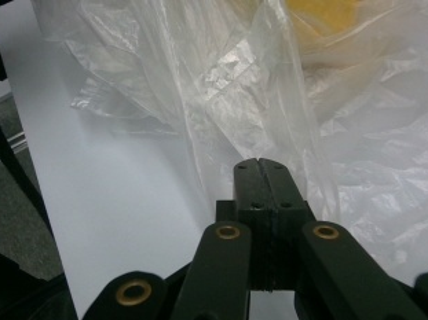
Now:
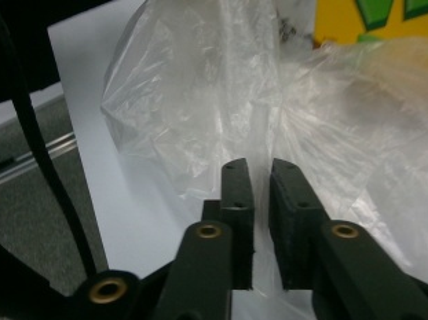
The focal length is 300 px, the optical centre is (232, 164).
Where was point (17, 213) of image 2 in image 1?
out of view
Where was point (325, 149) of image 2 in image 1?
[235, 112]
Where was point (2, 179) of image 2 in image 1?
out of view
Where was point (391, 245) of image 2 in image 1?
hidden
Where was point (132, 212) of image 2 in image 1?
[70, 177]
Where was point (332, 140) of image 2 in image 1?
[241, 104]
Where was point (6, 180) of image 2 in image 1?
out of view
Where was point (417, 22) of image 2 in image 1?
out of view
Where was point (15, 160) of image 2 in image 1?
out of view
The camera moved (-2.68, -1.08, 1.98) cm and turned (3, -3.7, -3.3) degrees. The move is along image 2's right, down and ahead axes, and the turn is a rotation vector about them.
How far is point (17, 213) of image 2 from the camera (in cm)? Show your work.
Match in image 1: out of view, so can't triangulate
Depth ≈ 96.3 cm
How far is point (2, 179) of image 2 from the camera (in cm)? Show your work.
Match in image 1: out of view, so can't triangulate
Depth ≈ 105.6 cm
